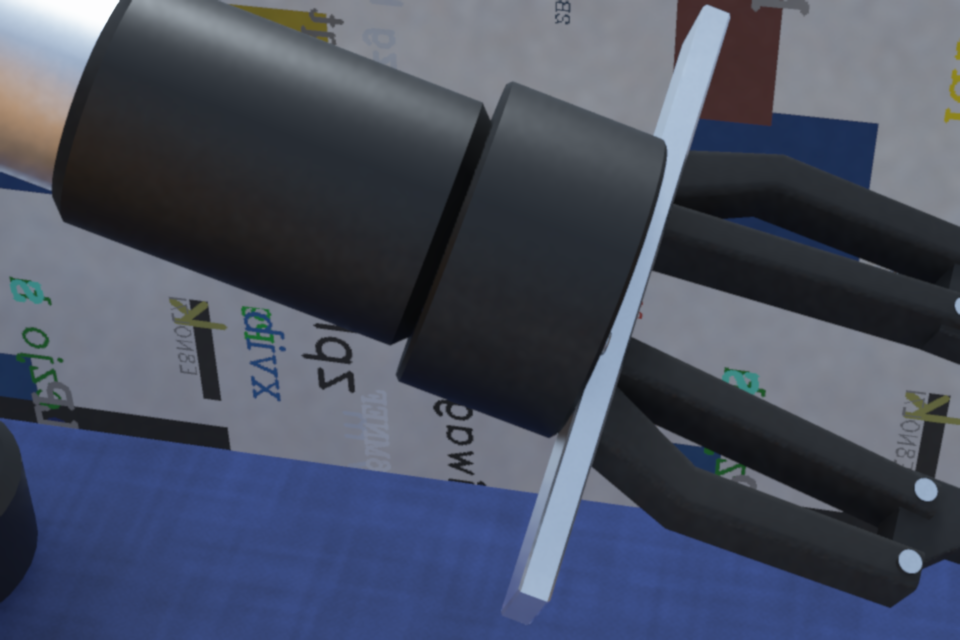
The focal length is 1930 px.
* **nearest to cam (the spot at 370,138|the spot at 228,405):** The spot at 370,138
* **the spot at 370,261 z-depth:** 0.35 m
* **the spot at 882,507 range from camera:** 0.37 m
